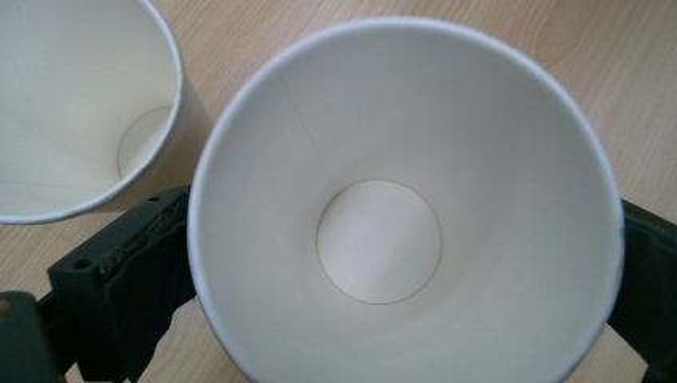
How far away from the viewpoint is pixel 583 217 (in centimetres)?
7.6

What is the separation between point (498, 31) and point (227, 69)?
157mm

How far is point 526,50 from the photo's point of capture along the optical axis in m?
0.201

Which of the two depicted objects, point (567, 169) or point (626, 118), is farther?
point (626, 118)

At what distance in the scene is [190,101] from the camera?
0.103 metres

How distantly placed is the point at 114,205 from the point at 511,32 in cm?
21.8

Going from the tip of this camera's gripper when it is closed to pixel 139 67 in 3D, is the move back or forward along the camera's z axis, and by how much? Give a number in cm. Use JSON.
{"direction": "forward", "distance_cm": 2.7}

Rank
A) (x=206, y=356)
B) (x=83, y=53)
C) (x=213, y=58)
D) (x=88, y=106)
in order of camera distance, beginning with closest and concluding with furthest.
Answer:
1. (x=83, y=53)
2. (x=88, y=106)
3. (x=206, y=356)
4. (x=213, y=58)

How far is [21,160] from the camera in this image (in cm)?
11.8

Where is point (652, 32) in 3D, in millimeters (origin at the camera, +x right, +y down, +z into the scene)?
(188, -95, 206)

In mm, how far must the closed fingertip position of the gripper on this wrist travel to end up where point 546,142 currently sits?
55

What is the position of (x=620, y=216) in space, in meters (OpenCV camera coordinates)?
(0.057, 0.005, 0.069)

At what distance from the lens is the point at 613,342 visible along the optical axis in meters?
0.181

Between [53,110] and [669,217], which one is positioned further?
[669,217]

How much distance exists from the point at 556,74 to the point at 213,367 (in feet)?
0.803

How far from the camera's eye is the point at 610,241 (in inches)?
2.76

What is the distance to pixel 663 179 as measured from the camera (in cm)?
19.5

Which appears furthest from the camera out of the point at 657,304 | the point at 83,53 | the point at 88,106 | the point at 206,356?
the point at 206,356

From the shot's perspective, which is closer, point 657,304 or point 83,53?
point 657,304

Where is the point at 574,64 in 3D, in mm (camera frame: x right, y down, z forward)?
(138, -74, 201)

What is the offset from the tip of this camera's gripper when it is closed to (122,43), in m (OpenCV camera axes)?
(-0.087, -0.060, 0.009)

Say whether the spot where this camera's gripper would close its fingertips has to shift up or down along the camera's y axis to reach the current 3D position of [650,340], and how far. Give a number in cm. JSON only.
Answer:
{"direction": "down", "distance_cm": 2.2}

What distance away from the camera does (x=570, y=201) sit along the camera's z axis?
78 mm

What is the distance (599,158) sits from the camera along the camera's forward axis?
2.77 inches

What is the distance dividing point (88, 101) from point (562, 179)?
173 mm

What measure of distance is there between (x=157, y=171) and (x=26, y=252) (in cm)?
13.1

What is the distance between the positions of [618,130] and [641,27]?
67mm
